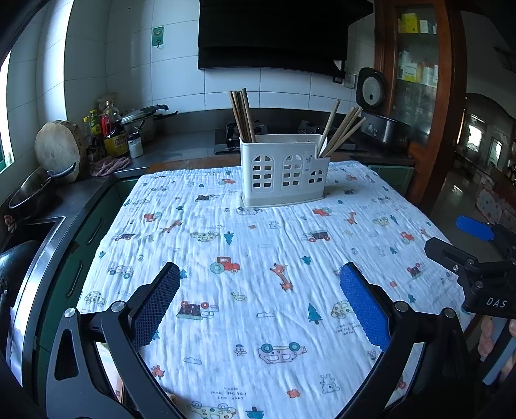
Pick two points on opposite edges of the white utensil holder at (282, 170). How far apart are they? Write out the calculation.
True span ≈ 15.5 cm
Edges: (284, 134), (286, 204)
Span in pixels = √((286 - 284)² + (204 - 134)²) = 70 px
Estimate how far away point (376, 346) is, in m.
0.176
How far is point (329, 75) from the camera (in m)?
1.038
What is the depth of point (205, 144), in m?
0.852
